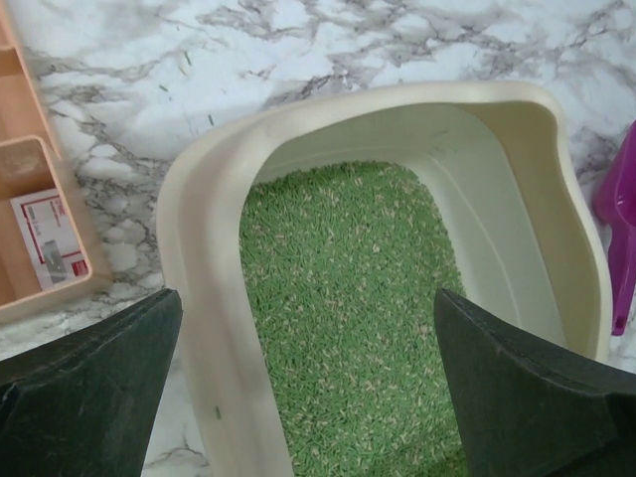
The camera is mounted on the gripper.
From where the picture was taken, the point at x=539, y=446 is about 8 centimetres away.
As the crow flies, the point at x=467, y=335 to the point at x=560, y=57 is 51 centimetres.
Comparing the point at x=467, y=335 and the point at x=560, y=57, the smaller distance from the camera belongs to the point at x=467, y=335.
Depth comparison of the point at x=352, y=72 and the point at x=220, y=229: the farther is the point at x=352, y=72.
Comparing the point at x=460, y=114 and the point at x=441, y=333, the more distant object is the point at x=460, y=114.
